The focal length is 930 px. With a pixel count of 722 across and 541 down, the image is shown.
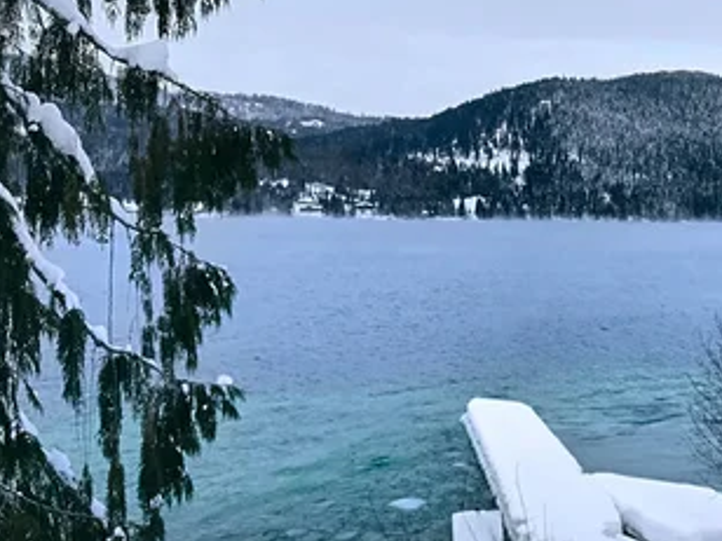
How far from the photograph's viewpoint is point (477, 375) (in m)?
26.6

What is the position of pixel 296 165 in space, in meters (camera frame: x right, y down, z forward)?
(-0.28, -0.47, 4.16)

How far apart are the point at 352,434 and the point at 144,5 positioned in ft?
55.8

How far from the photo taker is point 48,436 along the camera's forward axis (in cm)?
1796

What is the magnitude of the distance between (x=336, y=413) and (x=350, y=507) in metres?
6.02

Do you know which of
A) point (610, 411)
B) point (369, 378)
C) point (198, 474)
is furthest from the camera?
point (369, 378)

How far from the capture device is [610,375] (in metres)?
25.4

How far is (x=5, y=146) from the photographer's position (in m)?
3.93

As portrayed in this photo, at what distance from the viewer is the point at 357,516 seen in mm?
15910

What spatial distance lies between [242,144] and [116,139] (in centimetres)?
54

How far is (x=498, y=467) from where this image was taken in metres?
16.6

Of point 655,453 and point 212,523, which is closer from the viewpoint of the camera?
point 212,523

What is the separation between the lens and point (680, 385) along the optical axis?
23410 millimetres

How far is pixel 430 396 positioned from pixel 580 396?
389 cm

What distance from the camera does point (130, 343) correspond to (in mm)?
4496

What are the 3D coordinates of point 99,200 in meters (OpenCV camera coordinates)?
(-1.08, -0.29, 4.00)

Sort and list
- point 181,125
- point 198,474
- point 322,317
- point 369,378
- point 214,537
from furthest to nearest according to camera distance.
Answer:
1. point 322,317
2. point 369,378
3. point 198,474
4. point 214,537
5. point 181,125

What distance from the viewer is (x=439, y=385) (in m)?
25.6

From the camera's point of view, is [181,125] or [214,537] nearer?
[181,125]

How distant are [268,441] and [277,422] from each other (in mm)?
1414

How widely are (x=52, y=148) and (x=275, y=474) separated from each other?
14.7 m

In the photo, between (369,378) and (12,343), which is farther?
(369,378)

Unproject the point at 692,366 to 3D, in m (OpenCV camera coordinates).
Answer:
(9.14, 2.65, 25.15)
